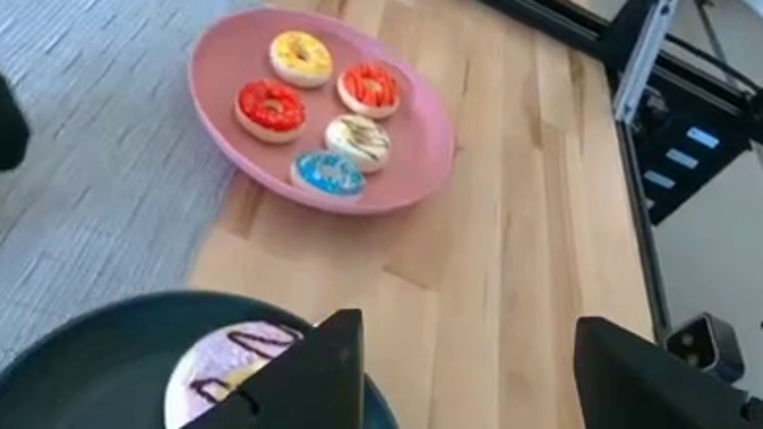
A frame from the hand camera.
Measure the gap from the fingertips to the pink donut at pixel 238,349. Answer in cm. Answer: roughly 22.7 centimeters
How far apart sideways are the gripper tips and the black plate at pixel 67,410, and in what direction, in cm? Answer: left 16.7 centimeters
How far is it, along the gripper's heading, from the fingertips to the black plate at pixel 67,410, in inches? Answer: roughly 5.5 inches
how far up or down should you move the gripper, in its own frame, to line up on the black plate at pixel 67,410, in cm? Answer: down 11.5 centimeters
